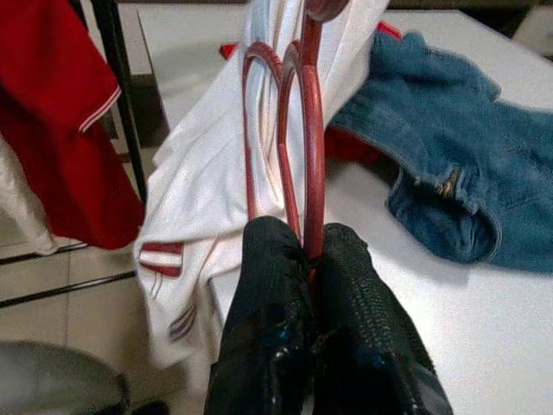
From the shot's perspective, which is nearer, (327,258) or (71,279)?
(327,258)

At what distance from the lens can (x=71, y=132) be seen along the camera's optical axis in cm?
54.9

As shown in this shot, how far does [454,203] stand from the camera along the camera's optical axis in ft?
0.916

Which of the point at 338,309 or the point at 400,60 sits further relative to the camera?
the point at 400,60

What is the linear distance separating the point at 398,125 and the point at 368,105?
1.36 inches

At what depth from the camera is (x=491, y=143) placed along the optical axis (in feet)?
1.087

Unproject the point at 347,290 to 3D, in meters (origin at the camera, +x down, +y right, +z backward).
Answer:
(0.016, 0.013, -0.066)

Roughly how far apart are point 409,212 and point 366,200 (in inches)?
1.50

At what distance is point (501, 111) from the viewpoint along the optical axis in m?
0.398

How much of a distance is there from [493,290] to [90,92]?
1.815 ft

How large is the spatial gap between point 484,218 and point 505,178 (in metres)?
0.060

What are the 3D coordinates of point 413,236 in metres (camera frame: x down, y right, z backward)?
(0.027, 0.113, -0.291)

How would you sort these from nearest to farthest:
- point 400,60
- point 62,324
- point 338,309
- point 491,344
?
1. point 338,309
2. point 491,344
3. point 400,60
4. point 62,324

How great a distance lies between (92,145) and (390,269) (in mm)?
518

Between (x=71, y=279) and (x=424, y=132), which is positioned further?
(x=71, y=279)

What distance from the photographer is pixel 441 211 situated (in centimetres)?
28.5

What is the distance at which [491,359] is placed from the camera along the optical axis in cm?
23.0

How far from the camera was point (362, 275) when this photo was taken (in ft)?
0.229

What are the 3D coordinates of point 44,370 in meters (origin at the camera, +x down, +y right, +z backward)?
(0.200, -0.280, -0.426)

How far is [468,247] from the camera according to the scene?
27.3 centimetres

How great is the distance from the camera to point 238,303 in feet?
0.220

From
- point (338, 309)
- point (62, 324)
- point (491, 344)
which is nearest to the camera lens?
point (338, 309)

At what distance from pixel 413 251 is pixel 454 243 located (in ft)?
0.101
